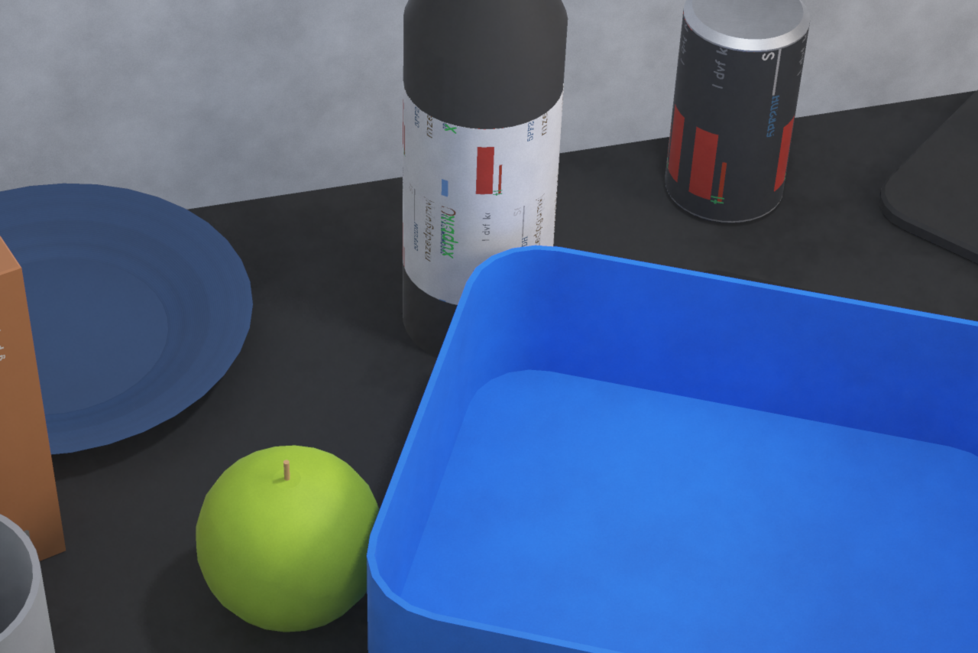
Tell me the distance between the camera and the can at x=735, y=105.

43.7 inches

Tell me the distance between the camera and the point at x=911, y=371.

40.0 inches

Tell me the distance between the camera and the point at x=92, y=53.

53.0 inches

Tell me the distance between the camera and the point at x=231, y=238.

45.2 inches

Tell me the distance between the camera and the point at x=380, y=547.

35.1 inches

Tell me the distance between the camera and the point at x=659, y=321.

40.7 inches

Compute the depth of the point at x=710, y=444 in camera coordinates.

40.9 inches

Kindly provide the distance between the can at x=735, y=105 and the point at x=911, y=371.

7.1 inches

